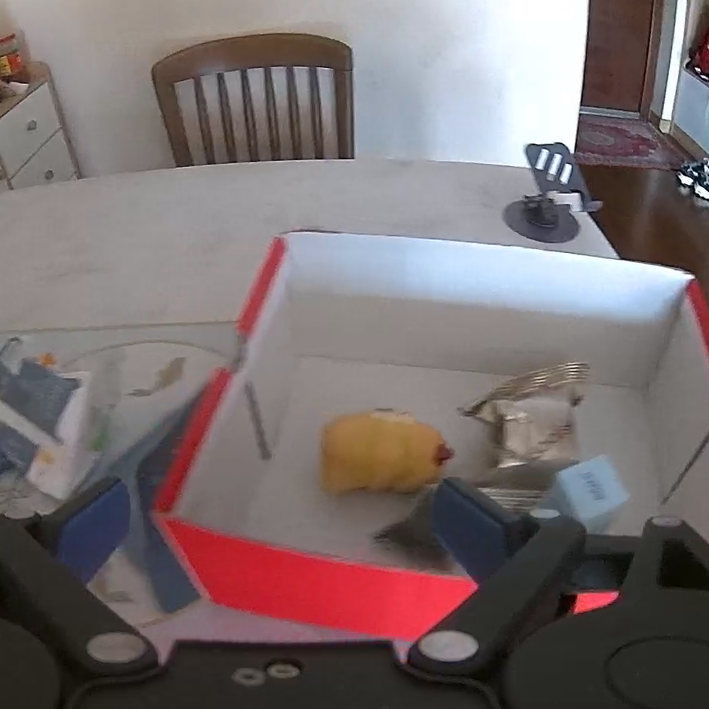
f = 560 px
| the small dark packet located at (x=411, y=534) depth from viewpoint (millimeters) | 300 |
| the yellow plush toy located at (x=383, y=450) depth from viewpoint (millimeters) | 312 |
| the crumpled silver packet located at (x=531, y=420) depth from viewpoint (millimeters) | 307 |
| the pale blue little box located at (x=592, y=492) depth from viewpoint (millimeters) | 239 |
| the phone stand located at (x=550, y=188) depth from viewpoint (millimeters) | 479 |
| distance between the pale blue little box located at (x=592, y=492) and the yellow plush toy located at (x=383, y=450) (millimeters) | 120 |
